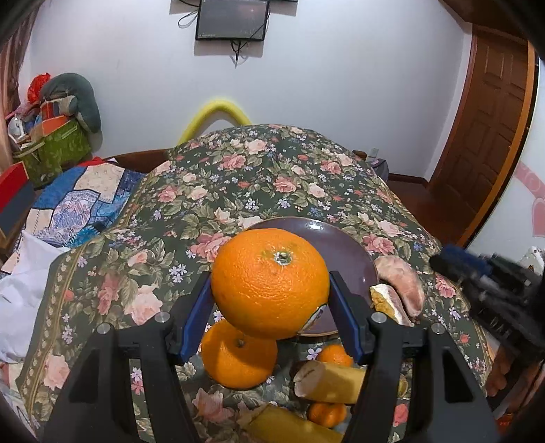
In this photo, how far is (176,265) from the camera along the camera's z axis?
0.239 meters

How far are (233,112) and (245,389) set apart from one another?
1.381 metres

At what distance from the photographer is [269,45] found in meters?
0.973

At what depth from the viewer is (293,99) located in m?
1.249

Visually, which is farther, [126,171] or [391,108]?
[391,108]

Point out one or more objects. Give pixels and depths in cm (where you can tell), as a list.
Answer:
- brown panelled wooden door [487, 134]
- floral bedspread [271, 169]: 45.5 cm
- blue patchwork quilt [79, 201]
- dark wall-mounted screen [232, 20]

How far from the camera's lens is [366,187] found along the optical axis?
0.491 metres

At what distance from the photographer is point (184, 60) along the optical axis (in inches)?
36.85

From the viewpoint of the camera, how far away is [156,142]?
1.245 meters

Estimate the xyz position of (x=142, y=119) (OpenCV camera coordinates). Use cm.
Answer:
(-86.0, -66.9, 110.9)

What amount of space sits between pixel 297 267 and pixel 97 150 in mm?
1754

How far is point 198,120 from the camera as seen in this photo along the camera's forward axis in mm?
1202

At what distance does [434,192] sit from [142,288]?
8.152ft

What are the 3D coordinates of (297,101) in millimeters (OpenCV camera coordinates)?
(166, -797, 1263)

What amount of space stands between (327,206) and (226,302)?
356 mm

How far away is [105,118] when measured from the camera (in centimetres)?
100.8

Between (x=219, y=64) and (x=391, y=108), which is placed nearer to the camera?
(x=219, y=64)

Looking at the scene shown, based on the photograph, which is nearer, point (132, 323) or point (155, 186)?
point (132, 323)
